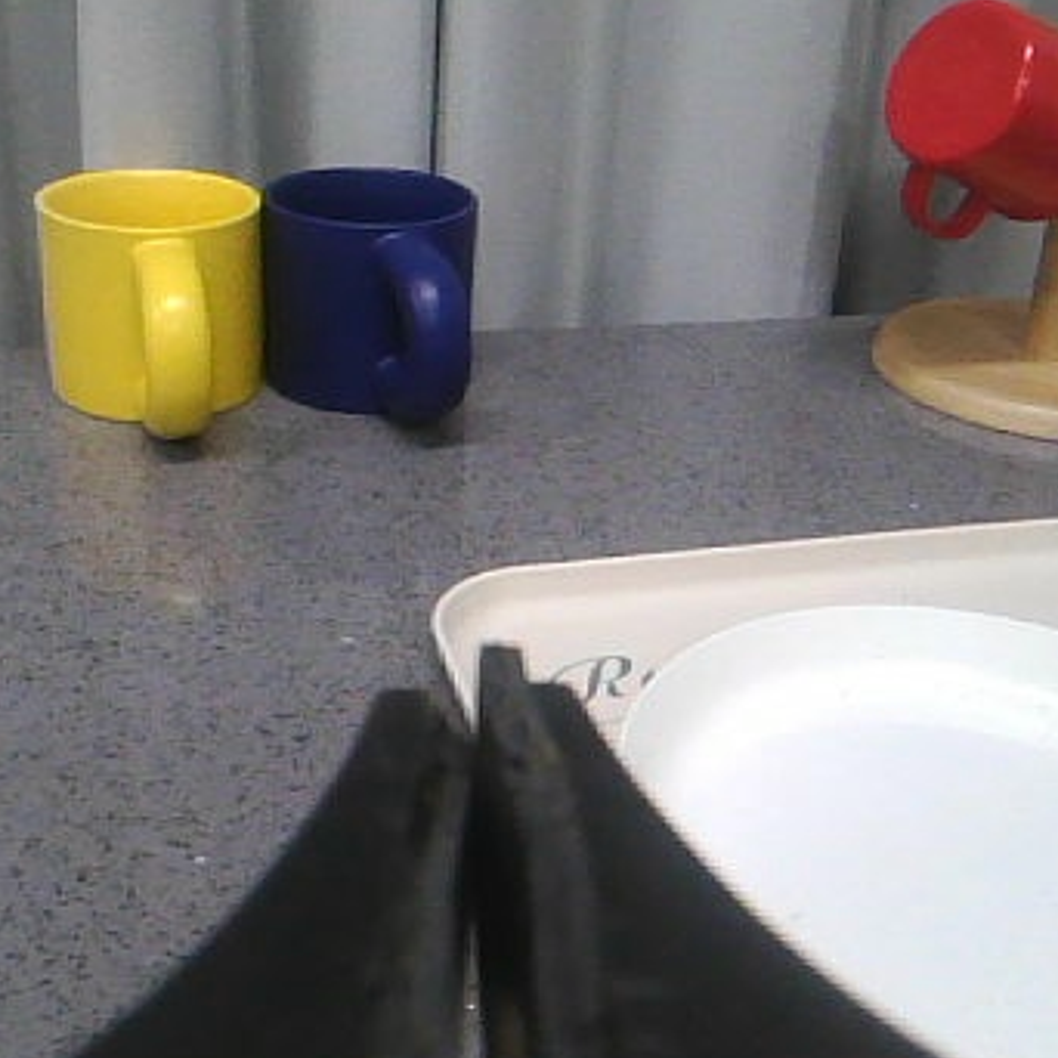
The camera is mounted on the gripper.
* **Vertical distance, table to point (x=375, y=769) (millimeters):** 186
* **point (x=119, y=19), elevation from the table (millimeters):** 139
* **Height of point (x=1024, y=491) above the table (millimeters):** 0
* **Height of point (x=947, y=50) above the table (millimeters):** 148
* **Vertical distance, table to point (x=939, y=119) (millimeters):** 125
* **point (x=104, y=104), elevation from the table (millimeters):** 105
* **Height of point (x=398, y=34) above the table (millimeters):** 134
